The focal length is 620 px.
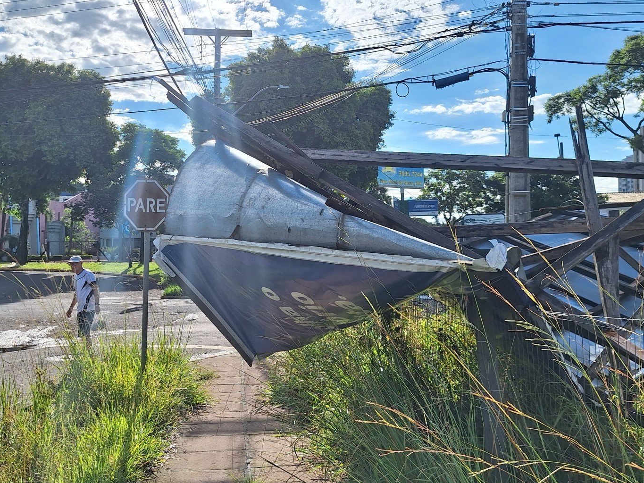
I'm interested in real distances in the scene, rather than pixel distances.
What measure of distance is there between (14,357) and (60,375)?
13.4 feet

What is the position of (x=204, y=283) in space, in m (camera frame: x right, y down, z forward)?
(-0.92, 0.33, 4.80)

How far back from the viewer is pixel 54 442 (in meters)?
4.48

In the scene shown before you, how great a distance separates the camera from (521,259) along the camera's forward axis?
4053 mm

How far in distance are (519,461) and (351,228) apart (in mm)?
1620

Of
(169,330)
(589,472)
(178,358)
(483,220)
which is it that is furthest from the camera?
(483,220)

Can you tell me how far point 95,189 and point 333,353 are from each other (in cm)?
3665

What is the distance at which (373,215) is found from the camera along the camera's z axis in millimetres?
4072

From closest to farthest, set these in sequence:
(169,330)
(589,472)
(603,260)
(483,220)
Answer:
(589,472), (603,260), (169,330), (483,220)

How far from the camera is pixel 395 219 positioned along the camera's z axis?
393 cm

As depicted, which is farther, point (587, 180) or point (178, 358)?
point (178, 358)

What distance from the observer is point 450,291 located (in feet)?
12.2

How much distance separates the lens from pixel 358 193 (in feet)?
13.4

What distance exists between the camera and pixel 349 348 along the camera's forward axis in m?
4.54

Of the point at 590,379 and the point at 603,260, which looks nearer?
the point at 590,379

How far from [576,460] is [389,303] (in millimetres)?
1335

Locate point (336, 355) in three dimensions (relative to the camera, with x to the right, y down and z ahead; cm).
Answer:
(11, 86, 467)

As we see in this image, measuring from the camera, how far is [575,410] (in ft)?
11.3

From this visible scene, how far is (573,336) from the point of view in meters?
4.75

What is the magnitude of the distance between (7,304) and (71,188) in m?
18.7

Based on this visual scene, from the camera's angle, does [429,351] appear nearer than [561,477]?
No

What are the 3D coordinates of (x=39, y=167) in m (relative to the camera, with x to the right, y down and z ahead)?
(-15.87, -4.18, 34.68)

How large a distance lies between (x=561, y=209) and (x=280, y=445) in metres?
4.85
